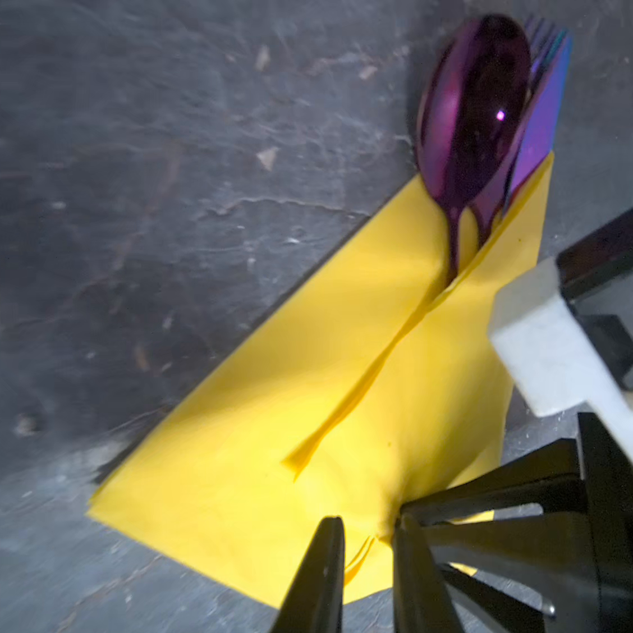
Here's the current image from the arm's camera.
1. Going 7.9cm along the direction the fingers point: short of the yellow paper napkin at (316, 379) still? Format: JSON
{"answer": false}
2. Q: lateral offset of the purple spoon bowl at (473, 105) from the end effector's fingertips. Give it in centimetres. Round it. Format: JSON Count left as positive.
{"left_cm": -4}
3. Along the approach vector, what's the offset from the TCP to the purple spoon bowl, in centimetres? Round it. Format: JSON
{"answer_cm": 8}
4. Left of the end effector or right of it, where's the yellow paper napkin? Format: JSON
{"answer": "left"}
